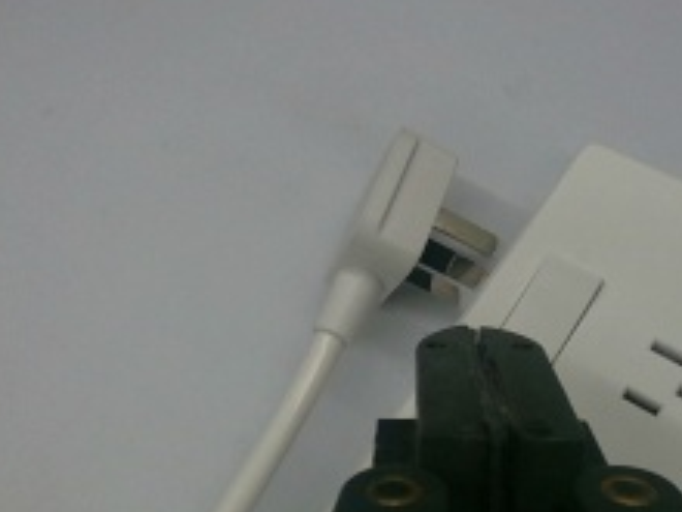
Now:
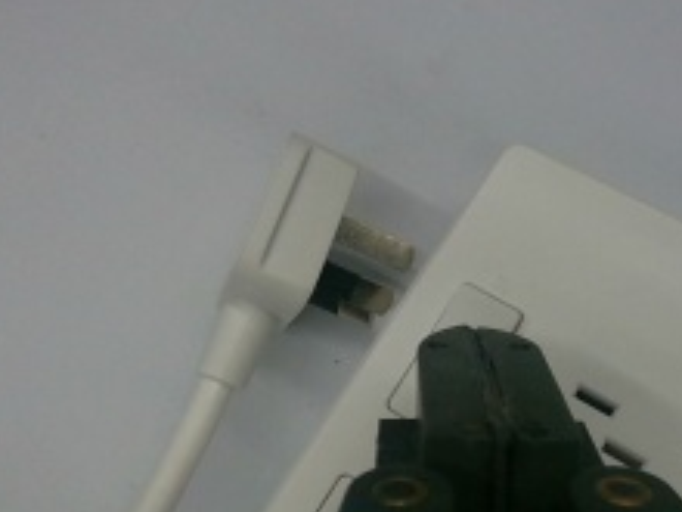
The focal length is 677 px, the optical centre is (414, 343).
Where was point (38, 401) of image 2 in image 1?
[158, 365]
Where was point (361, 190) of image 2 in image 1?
[453, 185]
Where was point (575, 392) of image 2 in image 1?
[649, 346]
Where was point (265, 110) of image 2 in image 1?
[361, 124]
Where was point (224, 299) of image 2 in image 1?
[337, 269]
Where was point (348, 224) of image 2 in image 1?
[443, 212]
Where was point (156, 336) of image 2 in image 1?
[264, 311]
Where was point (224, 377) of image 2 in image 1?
[339, 330]
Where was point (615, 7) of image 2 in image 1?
[671, 42]
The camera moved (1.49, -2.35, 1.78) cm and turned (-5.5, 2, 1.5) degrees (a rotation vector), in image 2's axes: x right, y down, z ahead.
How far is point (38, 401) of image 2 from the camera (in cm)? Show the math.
Same point in image 1: (158, 365)
Lens distortion: small
Corrected for the turn = (158, 365) rotated by (5.5, -2, -1.5) degrees = (130, 307)
Disparity in y = 307 - 401 = -94 px
Pixels from centre = 307 - 343 = -36 px
Depth = (focal length · move down - pixels from centre · move ahead) / disparity = (677 · (-2.35) - (-36) · 1.78) / (-94) = (-1590.95 - (-64.08)) / (-94) = -1526.87 / (-94) = 16.2 cm
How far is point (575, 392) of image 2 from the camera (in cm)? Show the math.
Same point in image 1: (649, 346)
Lens distortion: small
Corrected for the turn = (649, 346) rotated by (5.5, -2, -1.5) degrees = (623, 275)
Disparity in y = 275 - 392 = -117 px
Pixels from centre = 275 - 343 = -68 px
Depth = (focal length · move down - pixels from centre · move ahead) / disparity = (677 · (-2.35) - (-68) · 1.78) / (-117) = (-1590.95 - (-121.04)) / (-117) = -1469.91 / (-117) = 12.6 cm
